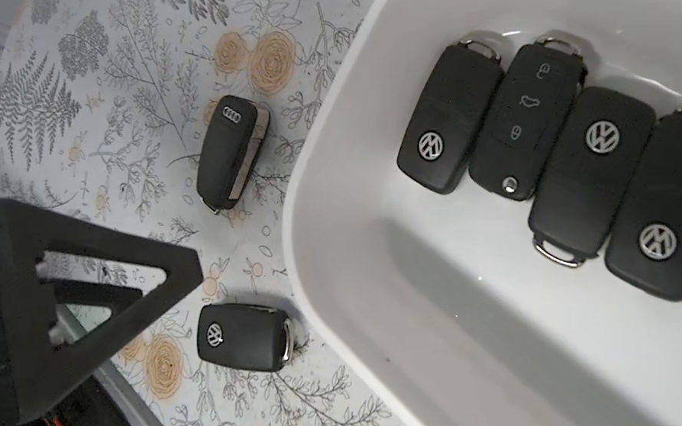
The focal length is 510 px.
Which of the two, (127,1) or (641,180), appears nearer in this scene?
(641,180)

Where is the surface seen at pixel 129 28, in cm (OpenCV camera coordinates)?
(-16.6, -13.8, 42.2)

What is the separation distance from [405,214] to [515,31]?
0.325ft

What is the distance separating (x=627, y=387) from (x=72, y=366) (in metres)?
0.205

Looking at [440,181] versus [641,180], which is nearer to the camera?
[641,180]

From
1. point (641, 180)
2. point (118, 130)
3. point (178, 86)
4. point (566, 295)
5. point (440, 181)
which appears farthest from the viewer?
point (118, 130)

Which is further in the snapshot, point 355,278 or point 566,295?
point 355,278

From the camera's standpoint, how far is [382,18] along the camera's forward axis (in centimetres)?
20.7

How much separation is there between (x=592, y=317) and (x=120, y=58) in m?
0.388

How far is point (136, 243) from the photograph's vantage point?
219 millimetres

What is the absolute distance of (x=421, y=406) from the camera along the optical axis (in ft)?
0.621

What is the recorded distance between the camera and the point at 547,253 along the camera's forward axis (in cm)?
21.2

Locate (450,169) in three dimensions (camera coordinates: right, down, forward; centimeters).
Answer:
(5.2, -1.9, 23.4)

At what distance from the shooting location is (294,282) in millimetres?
221

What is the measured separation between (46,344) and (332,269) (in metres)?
0.108

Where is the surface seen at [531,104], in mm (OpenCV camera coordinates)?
(82, -44, 210)

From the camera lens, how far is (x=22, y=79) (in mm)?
516

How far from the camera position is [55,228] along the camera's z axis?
19.6 cm

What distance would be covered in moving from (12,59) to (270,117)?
351 mm

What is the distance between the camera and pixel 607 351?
204 millimetres

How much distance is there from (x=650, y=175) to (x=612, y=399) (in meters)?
0.086

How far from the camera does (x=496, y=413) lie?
20.6cm

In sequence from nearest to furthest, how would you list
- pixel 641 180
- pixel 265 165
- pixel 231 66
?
pixel 641 180 → pixel 265 165 → pixel 231 66
